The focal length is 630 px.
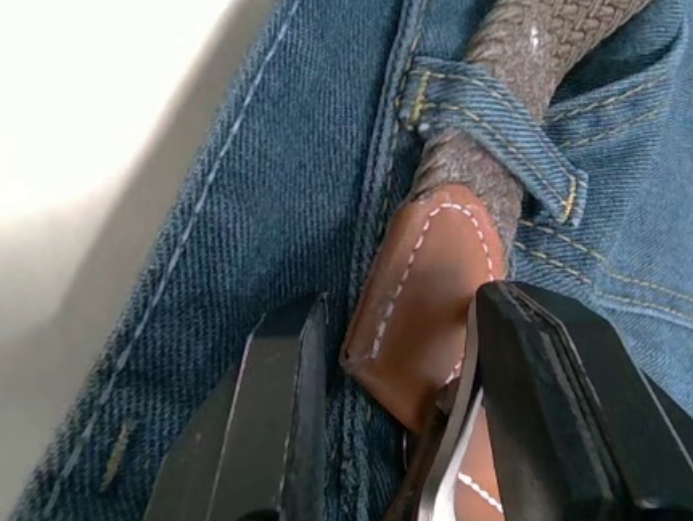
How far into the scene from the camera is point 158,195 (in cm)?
10.3

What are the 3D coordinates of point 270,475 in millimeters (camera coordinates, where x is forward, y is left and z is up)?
(62, 7, -21)

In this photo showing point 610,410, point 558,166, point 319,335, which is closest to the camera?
point 610,410

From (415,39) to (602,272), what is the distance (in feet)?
0.211

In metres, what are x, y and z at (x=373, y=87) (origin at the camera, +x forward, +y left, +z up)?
(0.110, -0.005, 0.030)

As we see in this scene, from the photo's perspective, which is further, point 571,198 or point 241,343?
point 571,198

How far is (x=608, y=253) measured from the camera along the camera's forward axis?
5.31 inches

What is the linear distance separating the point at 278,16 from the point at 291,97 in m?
0.013

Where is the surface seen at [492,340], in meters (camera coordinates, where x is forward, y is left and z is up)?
(0.089, -0.021, -0.011)

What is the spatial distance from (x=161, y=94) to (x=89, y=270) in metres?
0.030

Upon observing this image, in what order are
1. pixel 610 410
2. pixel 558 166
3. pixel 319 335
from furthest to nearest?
pixel 558 166 > pixel 319 335 > pixel 610 410

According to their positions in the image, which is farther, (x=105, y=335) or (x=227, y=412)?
(x=105, y=335)

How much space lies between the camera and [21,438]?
93mm

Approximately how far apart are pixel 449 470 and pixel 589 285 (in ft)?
0.189

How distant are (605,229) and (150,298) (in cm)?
9.4

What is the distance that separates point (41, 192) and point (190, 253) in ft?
0.080

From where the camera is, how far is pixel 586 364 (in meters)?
0.069

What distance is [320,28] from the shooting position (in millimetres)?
107

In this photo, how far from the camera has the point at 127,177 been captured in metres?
0.101

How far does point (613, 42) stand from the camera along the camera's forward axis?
0.135m

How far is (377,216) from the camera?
0.349 feet

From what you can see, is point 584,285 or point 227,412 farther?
point 584,285

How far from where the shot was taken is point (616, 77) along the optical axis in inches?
5.32
